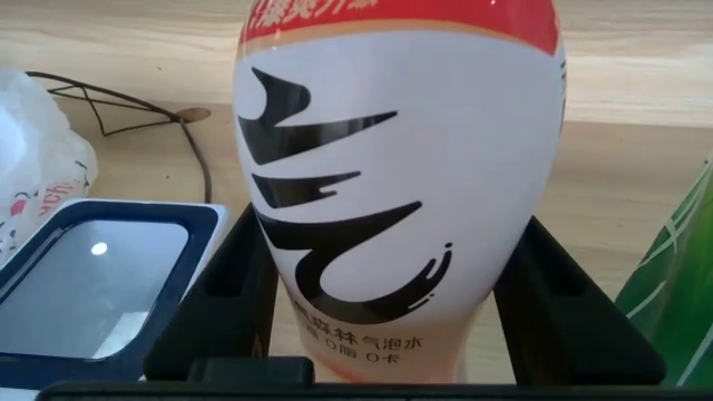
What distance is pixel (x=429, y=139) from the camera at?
~62 millimeters
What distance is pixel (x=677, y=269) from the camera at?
~104 millimeters
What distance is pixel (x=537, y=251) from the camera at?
~94 millimeters
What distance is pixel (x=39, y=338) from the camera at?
~139 millimeters
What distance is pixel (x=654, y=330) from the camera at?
~111 millimeters
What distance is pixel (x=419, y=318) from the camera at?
~85 millimeters
